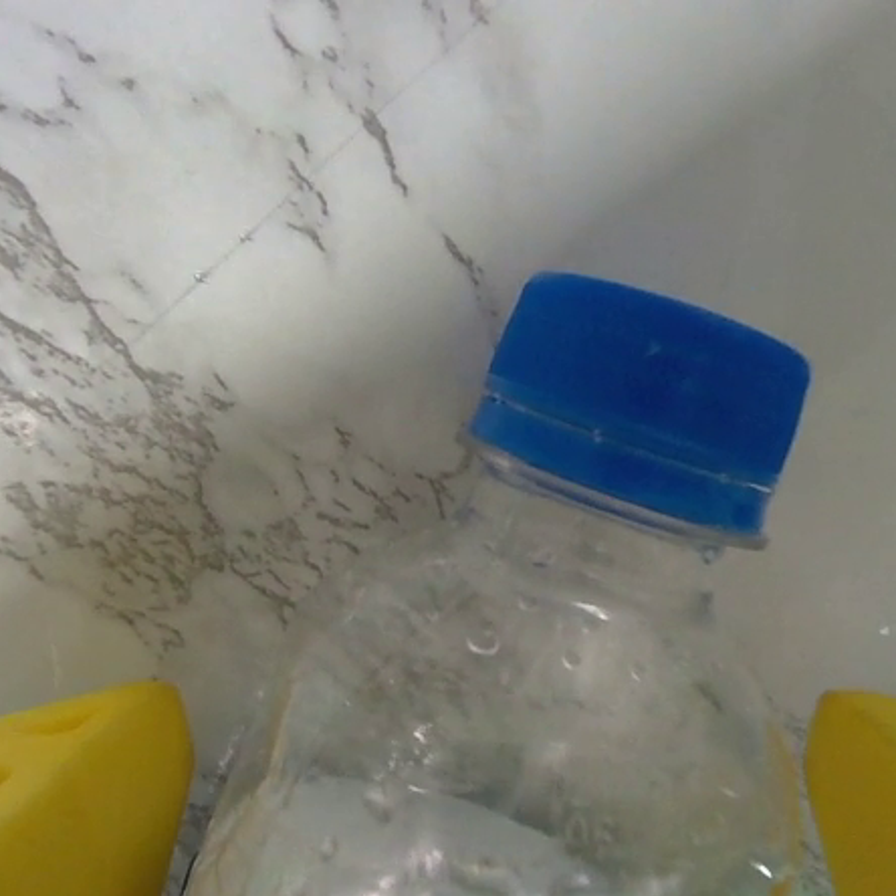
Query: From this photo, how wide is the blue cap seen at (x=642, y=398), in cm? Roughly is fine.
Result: 2
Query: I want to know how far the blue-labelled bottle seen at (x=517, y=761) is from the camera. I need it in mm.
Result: 78
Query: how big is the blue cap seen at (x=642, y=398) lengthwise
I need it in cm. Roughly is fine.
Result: 3
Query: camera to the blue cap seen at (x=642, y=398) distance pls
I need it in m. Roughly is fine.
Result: 0.07
